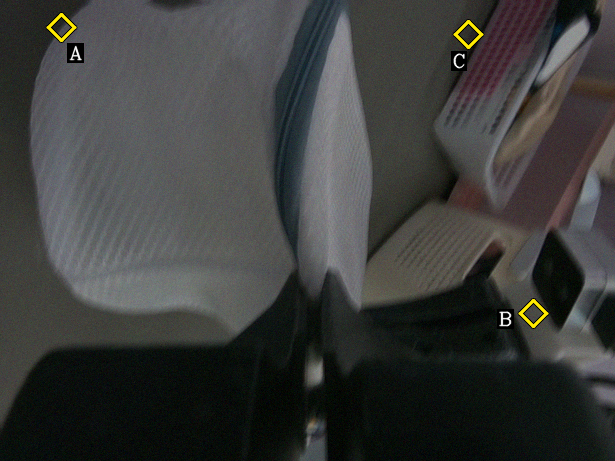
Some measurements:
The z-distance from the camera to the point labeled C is 0.511 m.
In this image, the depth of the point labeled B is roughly 0.211 m.
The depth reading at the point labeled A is 0.164 m.
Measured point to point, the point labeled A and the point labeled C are 0.509 m apart.
